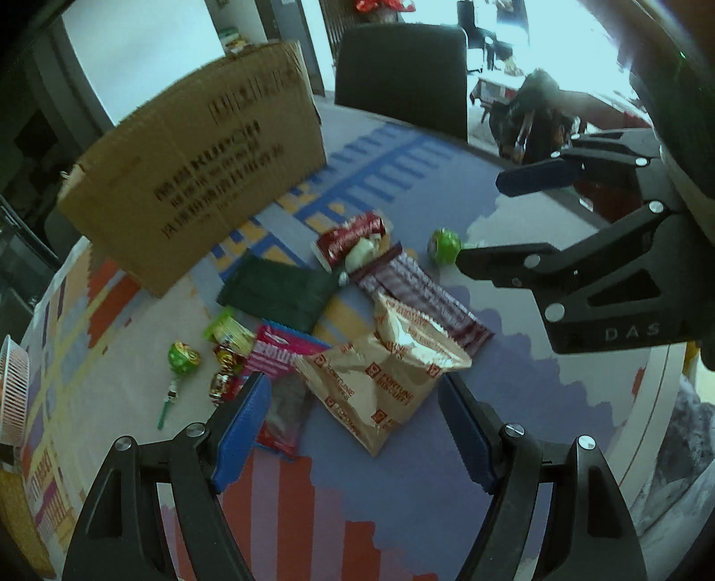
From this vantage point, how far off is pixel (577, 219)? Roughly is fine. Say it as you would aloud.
Twenty centimetres.
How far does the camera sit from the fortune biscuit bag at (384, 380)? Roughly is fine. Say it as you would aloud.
Thirteen centimetres.
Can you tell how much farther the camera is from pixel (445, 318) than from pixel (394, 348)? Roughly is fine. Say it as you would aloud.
Four centimetres.
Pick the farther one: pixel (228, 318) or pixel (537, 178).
Pixel (228, 318).
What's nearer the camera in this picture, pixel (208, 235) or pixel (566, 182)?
Pixel (566, 182).
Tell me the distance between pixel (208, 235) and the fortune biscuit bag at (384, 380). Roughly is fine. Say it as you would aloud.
Twenty-one centimetres.
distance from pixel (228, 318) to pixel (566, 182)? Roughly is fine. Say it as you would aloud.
Twenty-four centimetres.
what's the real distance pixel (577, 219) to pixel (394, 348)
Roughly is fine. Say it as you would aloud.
Twenty-four centimetres.
